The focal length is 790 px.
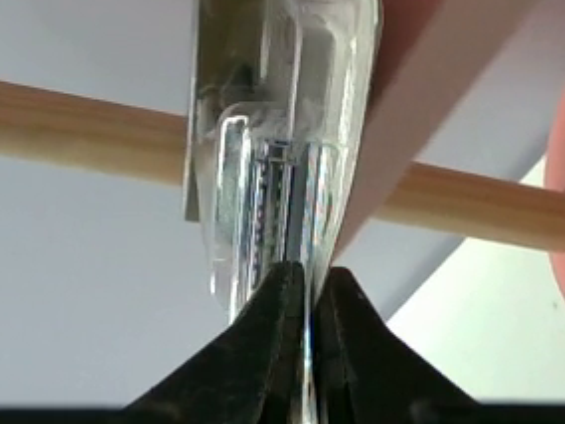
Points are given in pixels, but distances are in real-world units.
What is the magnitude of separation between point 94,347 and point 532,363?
462 millimetres

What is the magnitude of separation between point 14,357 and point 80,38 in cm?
47.3

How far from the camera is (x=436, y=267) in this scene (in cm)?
59.0

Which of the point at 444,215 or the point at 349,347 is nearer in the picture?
the point at 349,347

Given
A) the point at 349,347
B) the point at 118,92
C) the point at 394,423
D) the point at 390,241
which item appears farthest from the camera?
the point at 390,241

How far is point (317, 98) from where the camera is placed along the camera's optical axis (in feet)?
0.497

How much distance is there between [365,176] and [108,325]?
1.917ft

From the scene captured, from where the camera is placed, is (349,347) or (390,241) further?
(390,241)

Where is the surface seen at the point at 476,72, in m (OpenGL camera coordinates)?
(0.036, 0.026, -0.144)

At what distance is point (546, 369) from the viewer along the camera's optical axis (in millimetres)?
420

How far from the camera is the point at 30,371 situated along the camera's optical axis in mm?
824

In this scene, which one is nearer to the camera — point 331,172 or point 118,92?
point 331,172

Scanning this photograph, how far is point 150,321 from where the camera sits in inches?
28.11

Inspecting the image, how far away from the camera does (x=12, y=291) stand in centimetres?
66.7

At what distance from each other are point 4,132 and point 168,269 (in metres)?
0.326

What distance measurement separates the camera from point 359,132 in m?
0.154

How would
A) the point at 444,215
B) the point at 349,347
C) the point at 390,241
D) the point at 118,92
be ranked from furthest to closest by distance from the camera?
the point at 390,241 > the point at 118,92 > the point at 444,215 > the point at 349,347

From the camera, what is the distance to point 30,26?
40.7 cm

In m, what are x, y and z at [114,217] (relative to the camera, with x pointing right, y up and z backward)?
(-0.119, -0.004, -0.564)

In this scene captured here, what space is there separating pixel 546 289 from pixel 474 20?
330mm

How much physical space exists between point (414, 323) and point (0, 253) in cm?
32.3

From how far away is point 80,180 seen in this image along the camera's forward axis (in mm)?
525

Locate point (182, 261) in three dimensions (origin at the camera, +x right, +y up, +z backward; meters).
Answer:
(-0.078, -0.038, -0.617)
